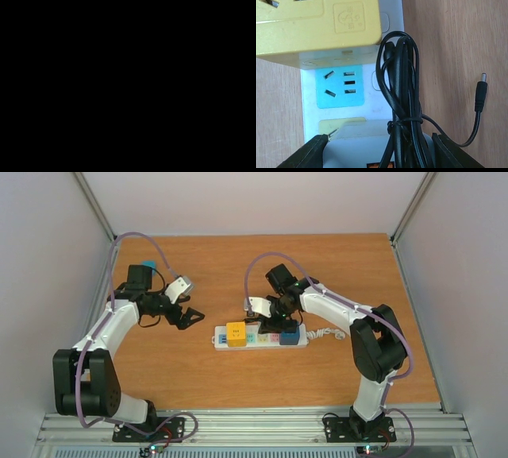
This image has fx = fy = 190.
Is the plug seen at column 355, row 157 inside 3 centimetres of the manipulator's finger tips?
Yes

